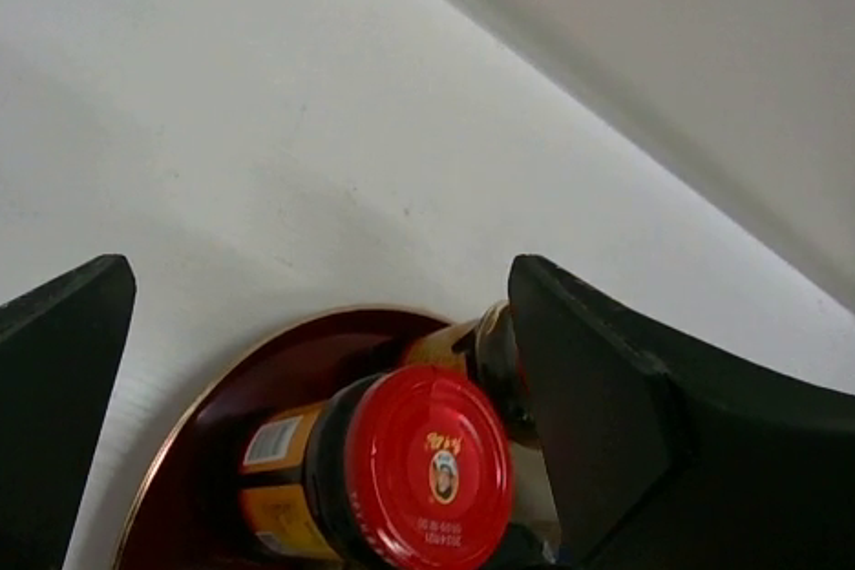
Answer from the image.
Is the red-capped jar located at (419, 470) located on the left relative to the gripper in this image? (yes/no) no
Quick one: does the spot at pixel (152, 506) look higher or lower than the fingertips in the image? lower
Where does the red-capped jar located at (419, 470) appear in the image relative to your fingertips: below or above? below
